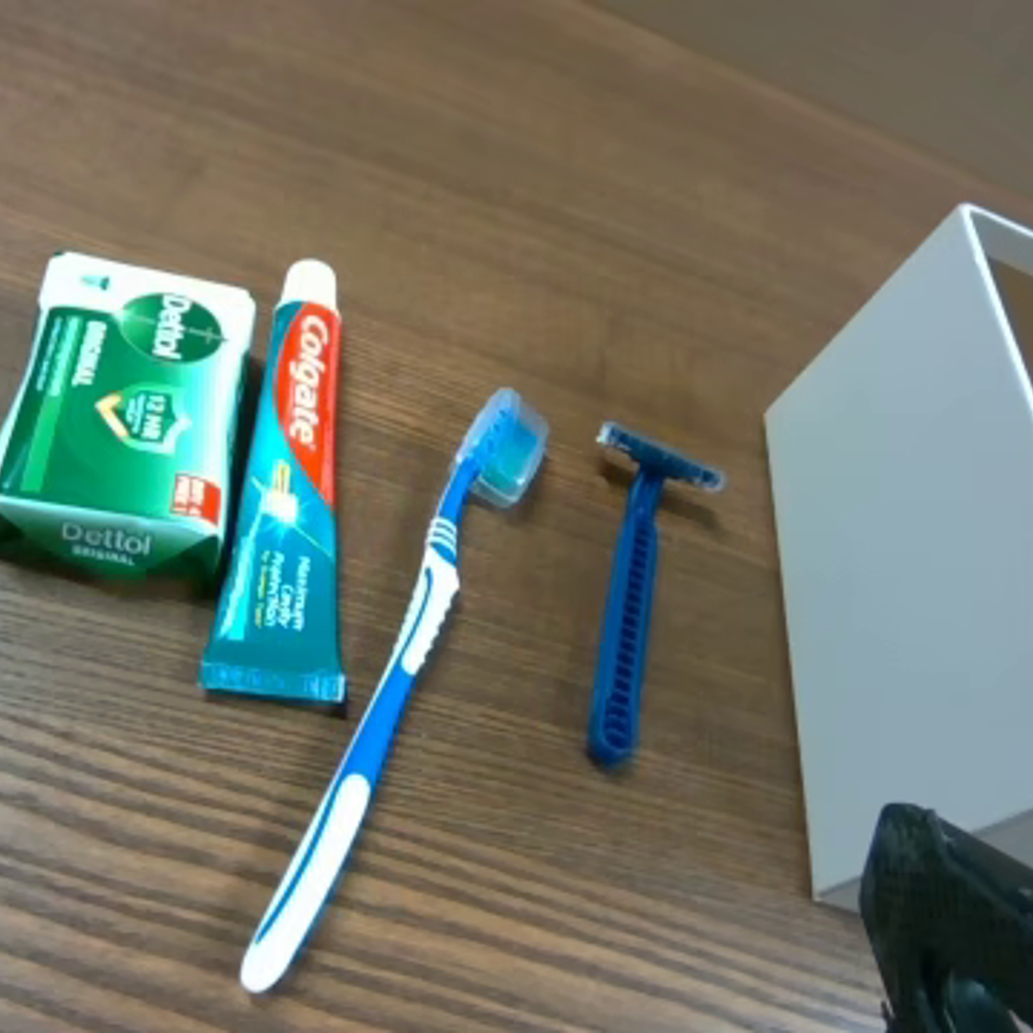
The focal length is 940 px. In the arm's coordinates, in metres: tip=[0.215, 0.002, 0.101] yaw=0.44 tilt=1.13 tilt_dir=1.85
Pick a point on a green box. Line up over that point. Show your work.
Green box: pixel (107, 474)
Going straight down, the gripper lands at: (234, 1022)
Gap right in the picture ≈ -0.047 m
Gap up in the picture ≈ 0.107 m
Picture right, in the arm's axes = (cos(yaw), sin(yaw)) = (cos(0.44), sin(0.44)) = (0.905, 0.426)
Picture up, in the arm's axes = (-sin(yaw), cos(yaw)) = (-0.426, 0.905)
Move = gap right × picture right + gap up × picture up = -0.047 × (0.905, 0.426) + 0.107 × (-0.426, 0.905) = (-0.088, 0.077) m
Goal = tip + move = (0.215, 0.002) + (-0.088, 0.077) = (0.127, 0.079) m
Length of the move = √((-0.088)² + 0.077²) = 0.117 m
Lined up before the move (within 0.02 m)? 0.117 ≥ 0.02, so no
